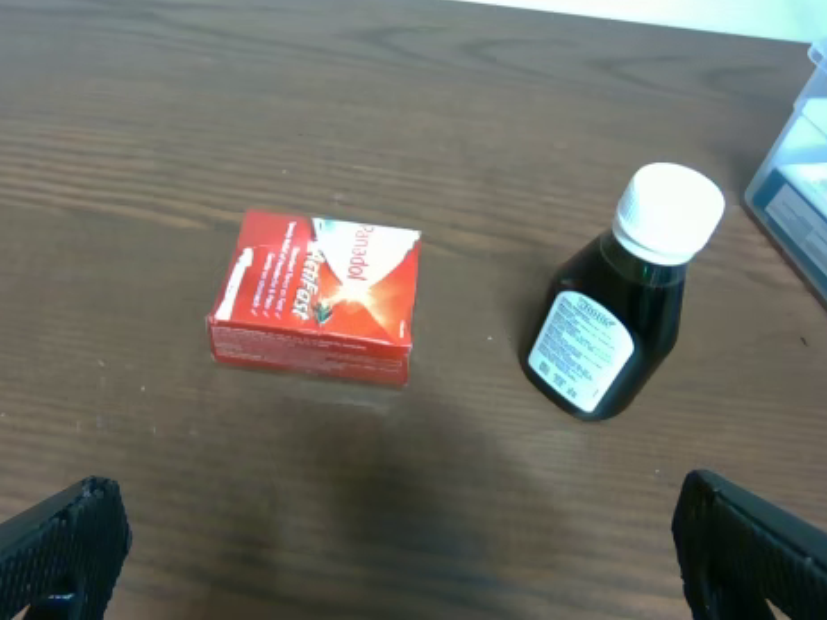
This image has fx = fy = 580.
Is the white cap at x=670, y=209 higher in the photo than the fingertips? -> Yes
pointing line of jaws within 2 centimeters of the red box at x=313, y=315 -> No
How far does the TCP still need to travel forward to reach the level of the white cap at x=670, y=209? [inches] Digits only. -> 4
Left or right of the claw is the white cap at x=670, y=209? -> right
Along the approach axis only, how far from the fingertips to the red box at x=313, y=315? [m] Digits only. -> 0.14
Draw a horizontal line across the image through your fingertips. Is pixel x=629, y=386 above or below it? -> Above
